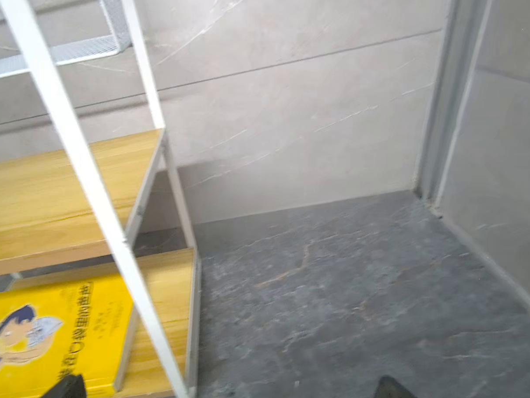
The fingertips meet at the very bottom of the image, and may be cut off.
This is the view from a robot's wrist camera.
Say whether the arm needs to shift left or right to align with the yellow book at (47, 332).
Left
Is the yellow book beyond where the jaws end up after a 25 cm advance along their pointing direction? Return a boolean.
False
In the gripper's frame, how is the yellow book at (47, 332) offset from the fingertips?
20.7 cm to the left / 17.6 cm down / 19.3 cm forward
